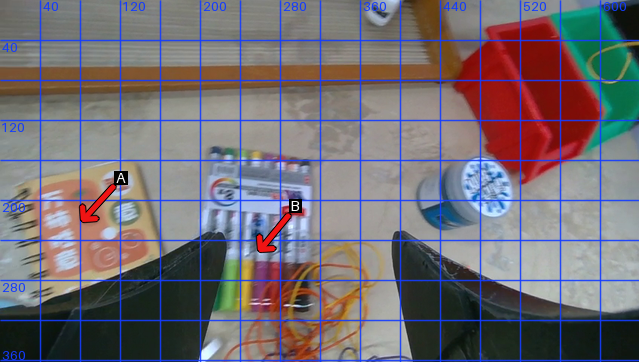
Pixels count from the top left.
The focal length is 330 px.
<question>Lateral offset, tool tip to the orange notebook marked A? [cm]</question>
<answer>17.6 cm left</answer>
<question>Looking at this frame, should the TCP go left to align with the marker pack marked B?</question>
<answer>yes</answer>
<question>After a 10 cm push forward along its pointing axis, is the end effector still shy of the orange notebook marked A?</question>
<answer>no</answer>
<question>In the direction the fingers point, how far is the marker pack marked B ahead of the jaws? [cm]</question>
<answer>about 6.6 cm</answer>
